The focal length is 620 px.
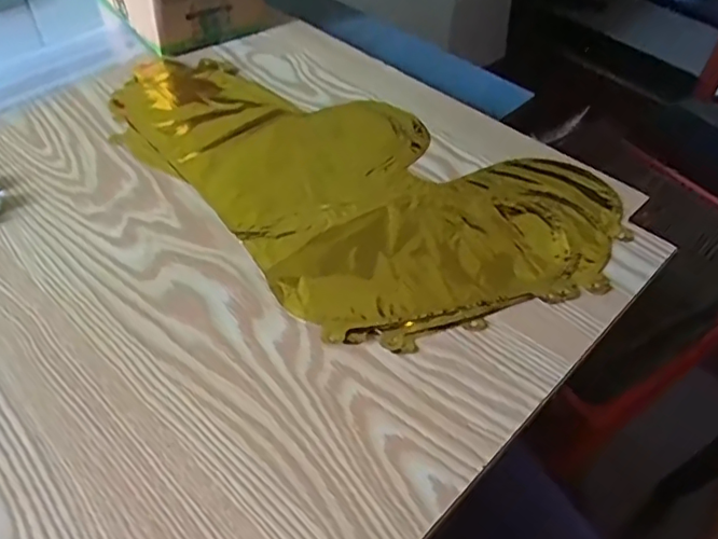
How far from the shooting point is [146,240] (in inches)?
18.03

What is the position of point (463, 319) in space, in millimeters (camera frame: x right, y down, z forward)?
(69, 33, 414)

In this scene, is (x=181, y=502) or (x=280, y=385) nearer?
(x=181, y=502)

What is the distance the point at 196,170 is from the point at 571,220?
0.307 meters

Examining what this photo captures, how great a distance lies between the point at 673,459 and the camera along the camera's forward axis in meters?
1.291

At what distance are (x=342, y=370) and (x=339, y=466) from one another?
63 millimetres

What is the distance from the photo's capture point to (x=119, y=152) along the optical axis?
53.3 centimetres

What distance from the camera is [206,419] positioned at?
14.15 inches

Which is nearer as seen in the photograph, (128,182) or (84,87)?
(128,182)

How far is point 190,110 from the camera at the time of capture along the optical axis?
575 mm

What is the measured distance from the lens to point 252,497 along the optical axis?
329mm

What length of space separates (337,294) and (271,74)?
1.022ft

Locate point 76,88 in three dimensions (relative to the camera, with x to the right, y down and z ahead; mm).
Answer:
(-273, -174, 599)

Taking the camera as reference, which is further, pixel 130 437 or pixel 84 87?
pixel 84 87

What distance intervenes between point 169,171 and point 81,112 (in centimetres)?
13.0

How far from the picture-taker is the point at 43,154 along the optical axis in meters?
0.527

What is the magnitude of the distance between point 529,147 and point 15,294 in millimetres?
430

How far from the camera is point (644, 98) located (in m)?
2.183

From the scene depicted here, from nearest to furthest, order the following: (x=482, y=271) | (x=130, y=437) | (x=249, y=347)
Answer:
(x=130, y=437) → (x=249, y=347) → (x=482, y=271)

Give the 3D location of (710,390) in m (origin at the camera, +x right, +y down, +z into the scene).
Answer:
(0.667, 0.230, 1.174)

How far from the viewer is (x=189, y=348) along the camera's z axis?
1.295 feet

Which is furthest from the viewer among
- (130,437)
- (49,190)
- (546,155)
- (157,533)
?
(546,155)

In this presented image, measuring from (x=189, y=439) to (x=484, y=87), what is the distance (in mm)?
529
